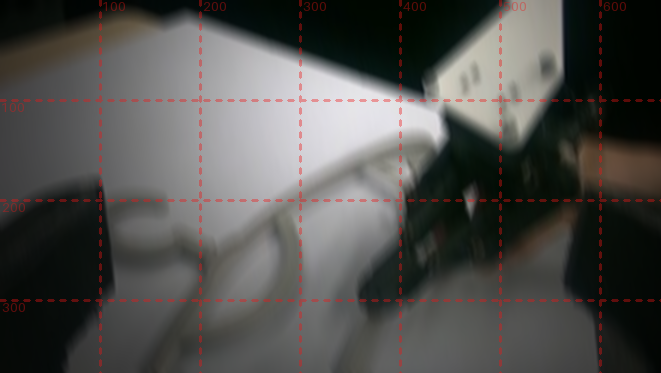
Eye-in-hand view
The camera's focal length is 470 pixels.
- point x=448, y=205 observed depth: 0.27 metres
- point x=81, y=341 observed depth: 0.24 metres
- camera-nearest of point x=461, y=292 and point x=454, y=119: point x=454, y=119
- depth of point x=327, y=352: 0.27 metres
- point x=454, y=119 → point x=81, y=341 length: 0.22 metres
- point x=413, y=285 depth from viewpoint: 0.26 metres
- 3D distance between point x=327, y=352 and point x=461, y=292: 0.11 metres
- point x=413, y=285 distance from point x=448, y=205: 0.05 metres
